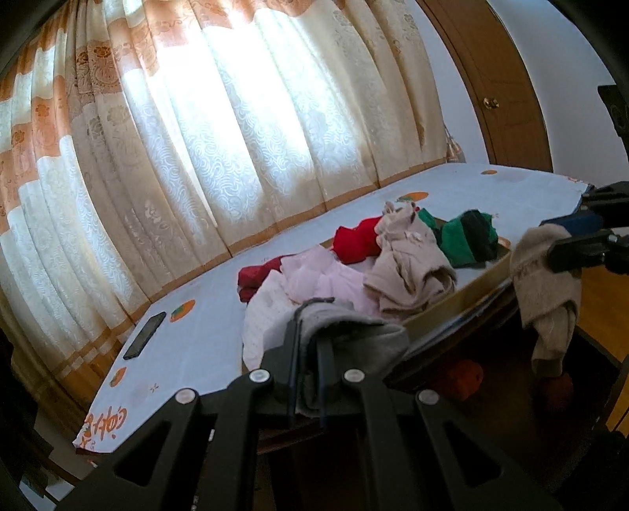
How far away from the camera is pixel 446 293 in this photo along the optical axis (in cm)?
18.9

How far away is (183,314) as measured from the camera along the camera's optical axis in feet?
1.578

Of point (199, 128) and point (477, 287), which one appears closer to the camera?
point (477, 287)

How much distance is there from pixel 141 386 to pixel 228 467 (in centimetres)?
38.8

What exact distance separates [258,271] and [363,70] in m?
0.667

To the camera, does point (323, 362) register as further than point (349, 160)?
No

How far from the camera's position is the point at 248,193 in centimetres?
63.2

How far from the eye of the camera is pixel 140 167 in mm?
514

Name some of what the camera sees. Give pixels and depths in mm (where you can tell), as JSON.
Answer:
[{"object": "curtains", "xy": [236, 138], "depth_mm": 557}, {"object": "black phone", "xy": [144, 335], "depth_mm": 462}, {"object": "wooden door", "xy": [503, 87]}, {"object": "open dark drawer", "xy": [491, 377], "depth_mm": 232}, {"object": "beige underwear", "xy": [547, 283]}]

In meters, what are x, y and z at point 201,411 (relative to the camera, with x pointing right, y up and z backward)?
(-0.035, -0.046, -0.062)

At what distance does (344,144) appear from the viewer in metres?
0.624

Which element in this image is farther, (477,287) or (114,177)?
(114,177)

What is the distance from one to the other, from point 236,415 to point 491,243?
10.37 inches

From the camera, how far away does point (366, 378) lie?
75mm

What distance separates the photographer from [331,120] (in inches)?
23.17

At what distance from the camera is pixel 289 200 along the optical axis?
0.668 m

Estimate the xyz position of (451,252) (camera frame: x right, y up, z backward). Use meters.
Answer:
(0.161, 0.018, -0.235)

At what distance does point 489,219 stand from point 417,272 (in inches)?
4.74
